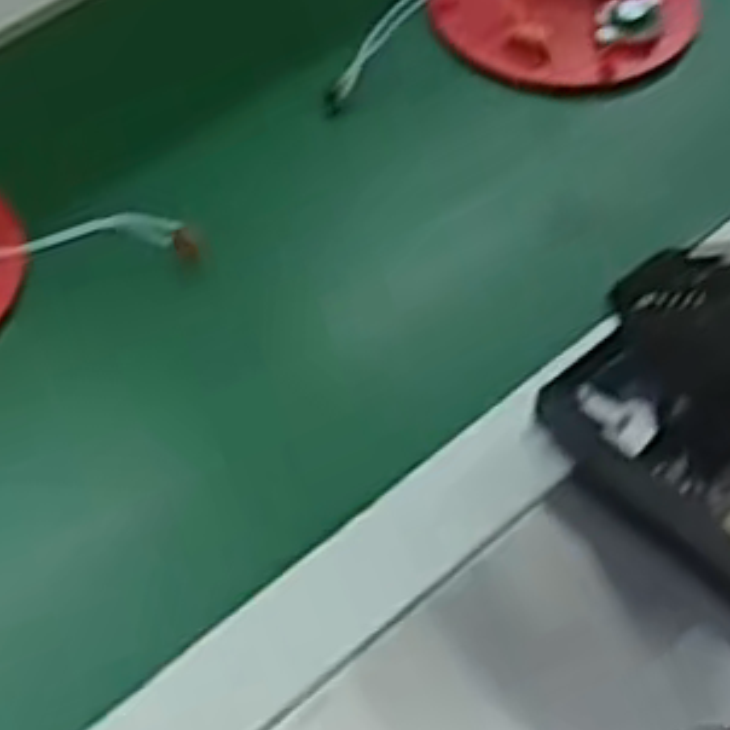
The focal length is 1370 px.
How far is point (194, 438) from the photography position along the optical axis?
62.1 centimetres

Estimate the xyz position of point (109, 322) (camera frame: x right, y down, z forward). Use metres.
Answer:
(-0.115, -0.019, 0.619)

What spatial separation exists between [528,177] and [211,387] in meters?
0.17

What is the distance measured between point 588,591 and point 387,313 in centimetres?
18.0

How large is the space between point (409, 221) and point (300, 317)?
0.213 feet

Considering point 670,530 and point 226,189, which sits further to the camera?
point 226,189

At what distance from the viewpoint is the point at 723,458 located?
49.3 cm

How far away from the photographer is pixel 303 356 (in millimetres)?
624

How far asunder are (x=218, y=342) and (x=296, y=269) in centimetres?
4.8

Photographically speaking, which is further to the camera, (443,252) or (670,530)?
(443,252)

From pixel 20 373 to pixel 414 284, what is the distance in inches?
7.16

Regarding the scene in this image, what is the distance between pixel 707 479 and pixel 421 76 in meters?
0.25

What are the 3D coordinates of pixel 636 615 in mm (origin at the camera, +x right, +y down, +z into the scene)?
(98, 90, 490)

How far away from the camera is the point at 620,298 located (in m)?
0.48

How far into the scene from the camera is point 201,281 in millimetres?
625

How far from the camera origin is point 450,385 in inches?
24.47

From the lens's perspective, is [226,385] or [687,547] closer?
[687,547]

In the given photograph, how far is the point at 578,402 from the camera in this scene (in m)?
0.51

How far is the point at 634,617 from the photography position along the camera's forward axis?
49.1 centimetres

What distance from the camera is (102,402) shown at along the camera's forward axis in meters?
0.62

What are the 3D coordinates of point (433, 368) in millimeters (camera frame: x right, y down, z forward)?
(31, 2, 623)
